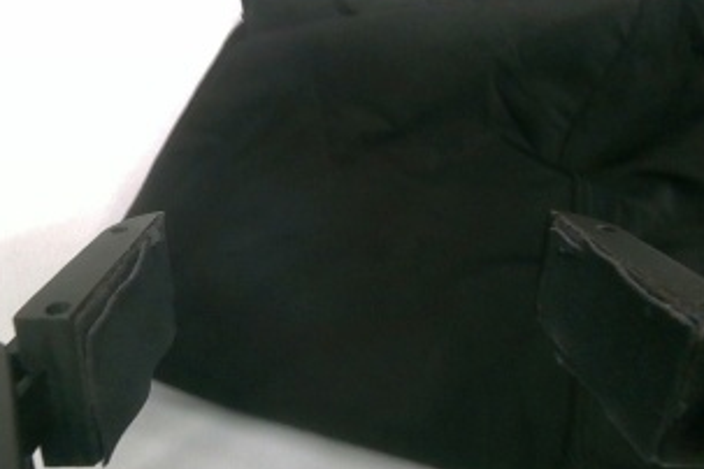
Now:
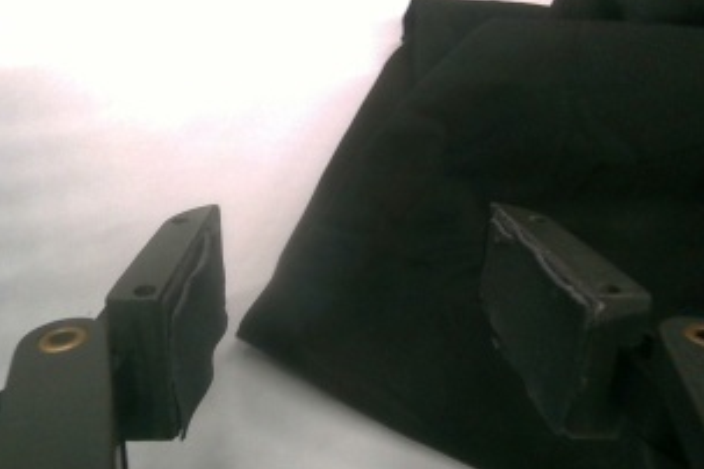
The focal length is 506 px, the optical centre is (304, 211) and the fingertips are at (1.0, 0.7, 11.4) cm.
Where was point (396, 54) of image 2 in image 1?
[238, 32]
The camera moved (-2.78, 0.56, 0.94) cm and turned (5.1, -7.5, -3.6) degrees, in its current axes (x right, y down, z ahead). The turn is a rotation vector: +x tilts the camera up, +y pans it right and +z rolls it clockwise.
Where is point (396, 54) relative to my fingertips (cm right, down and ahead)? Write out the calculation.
Same point in image 1: (238, 32)
Lens distortion: small
Without the rotation = (238, 32) rotated by (-5.1, 7.5, 3.6) degrees = (315, 81)
Disparity in x = 315 − 396 = -81 px
Pixels from centre = 315 − 304 = 11 px
Depth = (focal length × move right − pixels from centre × move ahead) / disparity = (506 × (-2.78) − 11 × 0.94) / (-81) = (-1406.68 − 10.34) / (-81) = -1417.02 / (-81) = 17.5 cm
Right of the camera = (x − centre x) × depth / focal length = (396 − 304) × 17.5 / 506 = 3.2 cm
Down from the camera = (y − centre y) × depth / focal length = (54 − 211) × 17.5 / 506 = -5.4 cm
From the fingertips = (right, down, depth) − fingertips = (3.2, -5.4, 17.5) − (1.0, 0.7, 11.4) = (2.2, -6.1, 6.1) cm
Would closing now pinch that exact spot? no
